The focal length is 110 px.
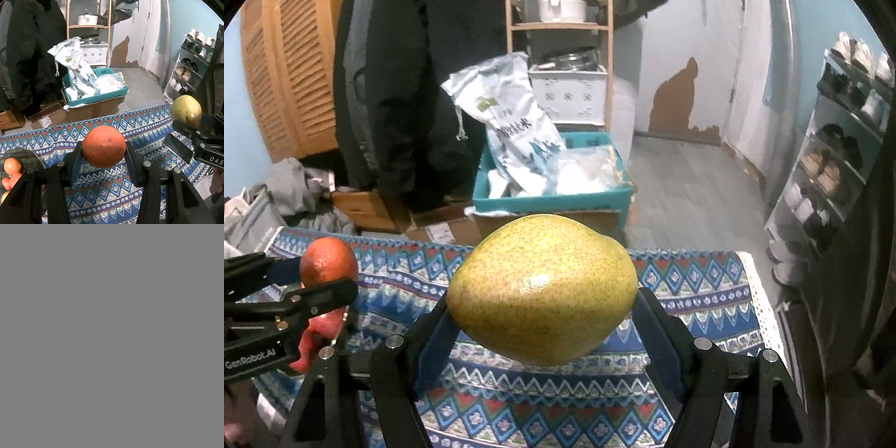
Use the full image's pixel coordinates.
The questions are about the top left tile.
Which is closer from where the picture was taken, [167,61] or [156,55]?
[167,61]

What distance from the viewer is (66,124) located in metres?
0.341

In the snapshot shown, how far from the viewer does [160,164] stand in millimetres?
317

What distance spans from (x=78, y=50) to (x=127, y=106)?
0.711 m

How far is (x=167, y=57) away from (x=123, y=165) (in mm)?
1528

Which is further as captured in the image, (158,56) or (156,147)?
(158,56)

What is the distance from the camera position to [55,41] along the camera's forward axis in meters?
0.425

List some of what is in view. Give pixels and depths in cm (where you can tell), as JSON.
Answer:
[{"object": "pear", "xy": [186, 110], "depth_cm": 13.1}, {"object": "worktop", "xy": [138, 193], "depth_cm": 23.9}, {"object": "dark plate", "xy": [17, 155], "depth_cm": 22.9}, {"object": "orange", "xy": [103, 146], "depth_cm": 9.2}, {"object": "white bag", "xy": [76, 65], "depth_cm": 47.0}, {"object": "shoe rack", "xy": [191, 68]}]

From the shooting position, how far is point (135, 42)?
1.479 m

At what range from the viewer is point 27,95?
42.7 cm

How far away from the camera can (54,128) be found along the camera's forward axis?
0.324m

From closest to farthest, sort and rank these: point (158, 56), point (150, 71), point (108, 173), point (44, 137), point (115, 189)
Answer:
point (115, 189), point (108, 173), point (44, 137), point (158, 56), point (150, 71)

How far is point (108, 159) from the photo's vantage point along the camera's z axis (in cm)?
9.2

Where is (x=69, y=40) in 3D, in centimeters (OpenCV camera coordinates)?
(-21.2, -38.2, 42.9)

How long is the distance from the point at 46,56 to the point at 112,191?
24.86 inches

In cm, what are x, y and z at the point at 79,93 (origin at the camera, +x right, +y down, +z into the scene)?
(-18.1, -10.4, 57.3)

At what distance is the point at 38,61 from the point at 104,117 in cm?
47.0

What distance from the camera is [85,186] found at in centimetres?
22.8
